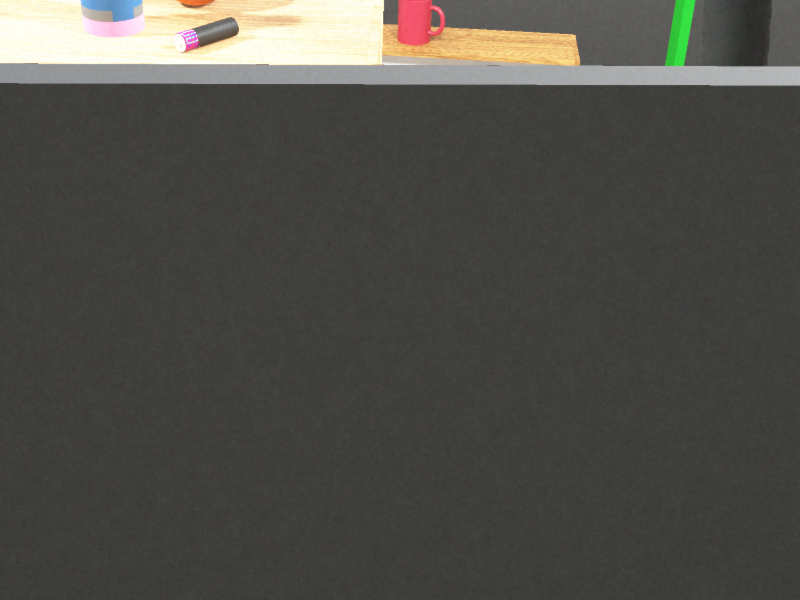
Prompt: Taking 3 m as the threshold, is the battery seen at (x=206, y=34) beyond it from the camera?
Response: no

Prompt: Verify: the spot at (x=28, y=7) has smaller depth from the camera than the spot at (x=390, y=35).
Response: yes

Prompt: Is the spot at (x=353, y=505) or the spot at (x=357, y=54) the nearer one? Answer in a sentence.
Response: Between the spot at (x=353, y=505) and the spot at (x=357, y=54), the one more in the foreground is the spot at (x=353, y=505).

Prompt: the spot at (x=209, y=46) vs the spot at (x=169, y=119), which is further away
Answer in a sentence.
Response: Between the spot at (x=209, y=46) and the spot at (x=169, y=119), the one lying at greater depth is the spot at (x=209, y=46).

Prompt: How much distance separates the camera from the spot at (x=126, y=44)? Answer in a sentence.
Response: In this image, the depth of the spot at (x=126, y=44) is roughly 1.074 m.

